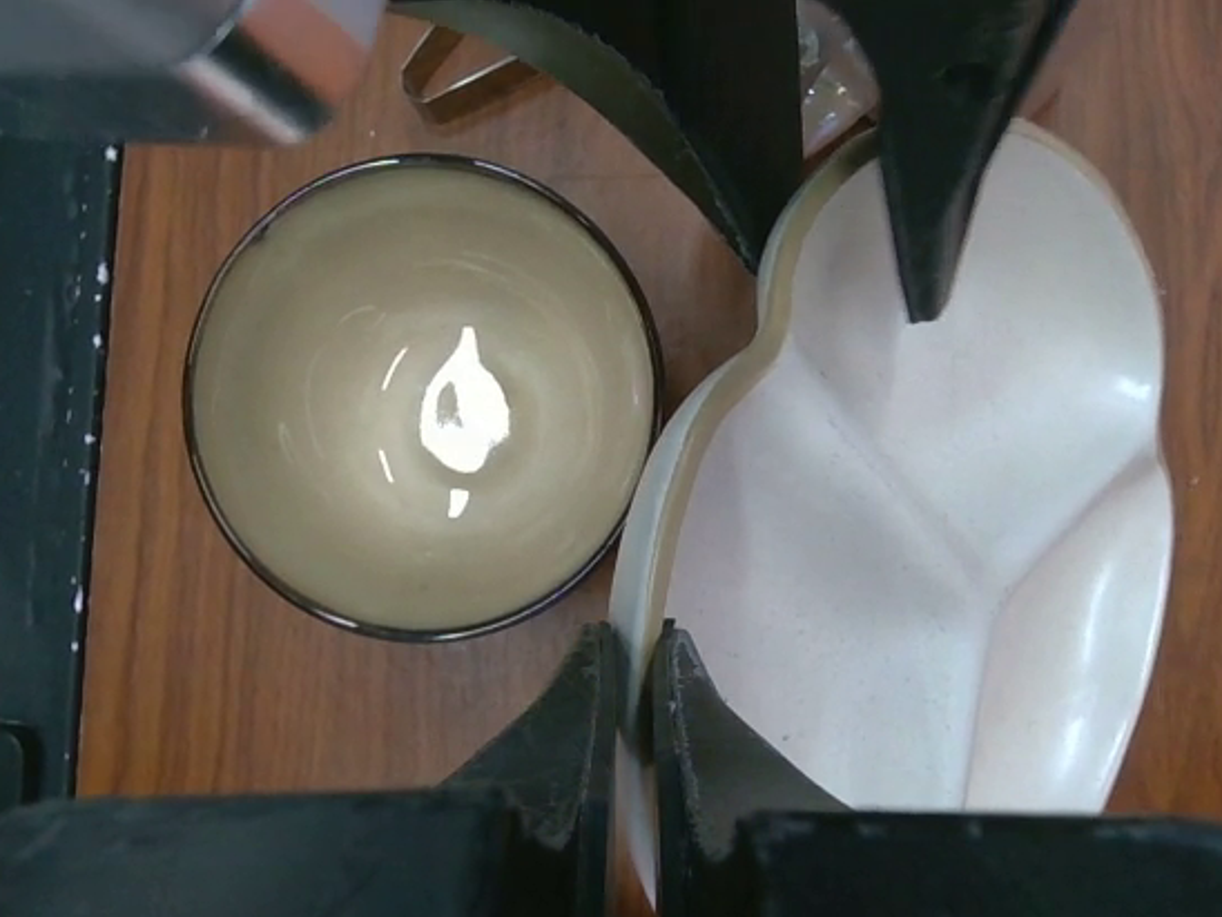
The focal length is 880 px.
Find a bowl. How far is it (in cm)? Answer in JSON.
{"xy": [427, 360], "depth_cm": 28.6}
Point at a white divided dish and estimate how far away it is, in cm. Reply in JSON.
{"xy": [902, 527], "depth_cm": 19.5}
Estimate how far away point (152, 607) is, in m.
0.30
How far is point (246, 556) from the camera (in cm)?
23.2
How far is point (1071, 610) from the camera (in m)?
0.23
